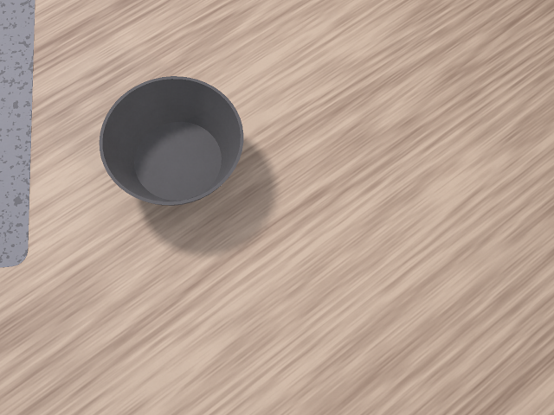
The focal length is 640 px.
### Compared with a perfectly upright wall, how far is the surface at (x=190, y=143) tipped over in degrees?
90

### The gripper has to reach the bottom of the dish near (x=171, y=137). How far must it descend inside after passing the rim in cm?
3.2

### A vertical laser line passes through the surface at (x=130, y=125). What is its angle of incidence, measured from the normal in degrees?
66

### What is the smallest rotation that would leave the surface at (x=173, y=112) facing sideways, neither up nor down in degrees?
26

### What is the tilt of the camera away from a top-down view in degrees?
21

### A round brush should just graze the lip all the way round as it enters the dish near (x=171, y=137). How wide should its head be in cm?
8.4

